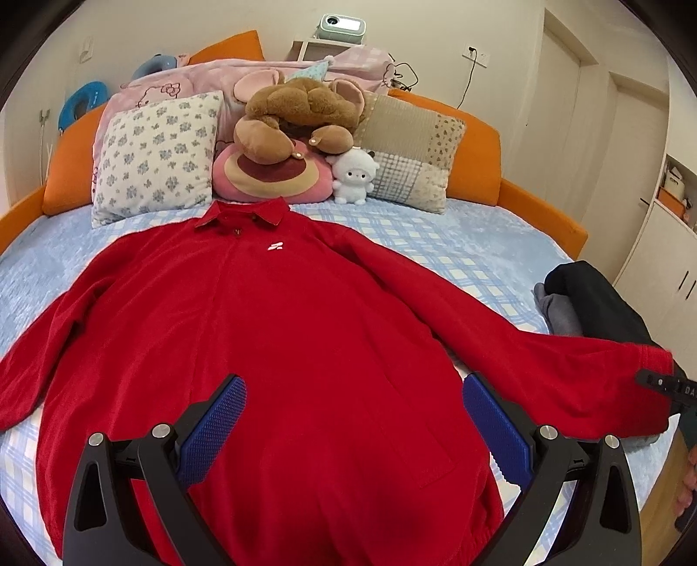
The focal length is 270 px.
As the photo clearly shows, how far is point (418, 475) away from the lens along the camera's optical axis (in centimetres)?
15.9

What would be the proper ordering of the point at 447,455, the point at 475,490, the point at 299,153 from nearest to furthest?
the point at 475,490 → the point at 447,455 → the point at 299,153

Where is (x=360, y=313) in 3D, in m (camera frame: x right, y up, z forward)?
(0.011, -0.016, 0.307)

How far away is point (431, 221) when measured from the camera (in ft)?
2.434

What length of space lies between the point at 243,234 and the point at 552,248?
3.090 ft

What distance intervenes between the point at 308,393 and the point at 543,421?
256 mm

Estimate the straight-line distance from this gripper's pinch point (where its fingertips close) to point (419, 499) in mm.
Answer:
115

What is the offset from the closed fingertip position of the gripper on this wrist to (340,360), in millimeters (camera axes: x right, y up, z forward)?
(-10, -24, 124)

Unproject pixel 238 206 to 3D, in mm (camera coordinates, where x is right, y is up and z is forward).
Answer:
(-245, 205, 524)

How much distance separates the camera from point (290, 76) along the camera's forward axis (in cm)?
56.1

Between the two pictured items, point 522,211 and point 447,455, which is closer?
point 447,455

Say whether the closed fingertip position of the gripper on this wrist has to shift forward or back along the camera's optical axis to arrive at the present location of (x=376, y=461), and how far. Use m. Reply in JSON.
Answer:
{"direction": "forward", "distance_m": 0.041}

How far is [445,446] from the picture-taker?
0.176m

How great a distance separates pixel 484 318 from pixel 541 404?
0.497 feet

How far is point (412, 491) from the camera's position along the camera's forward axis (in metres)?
0.150

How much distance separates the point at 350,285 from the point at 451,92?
50.18 inches

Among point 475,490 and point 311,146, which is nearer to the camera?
point 475,490

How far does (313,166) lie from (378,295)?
48.2 cm

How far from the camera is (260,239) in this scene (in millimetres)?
447

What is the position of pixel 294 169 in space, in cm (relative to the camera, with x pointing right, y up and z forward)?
(-14.4, 33.2, 61.6)

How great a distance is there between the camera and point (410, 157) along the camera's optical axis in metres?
0.709

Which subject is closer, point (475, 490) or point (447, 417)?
point (475, 490)

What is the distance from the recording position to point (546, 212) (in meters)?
0.783

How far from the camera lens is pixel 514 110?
1.070 meters

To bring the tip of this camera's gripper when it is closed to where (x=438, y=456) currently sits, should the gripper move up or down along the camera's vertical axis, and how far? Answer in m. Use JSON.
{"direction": "down", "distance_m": 0.083}

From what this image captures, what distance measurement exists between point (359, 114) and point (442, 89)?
685mm

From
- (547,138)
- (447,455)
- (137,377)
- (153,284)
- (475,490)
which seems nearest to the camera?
(475,490)
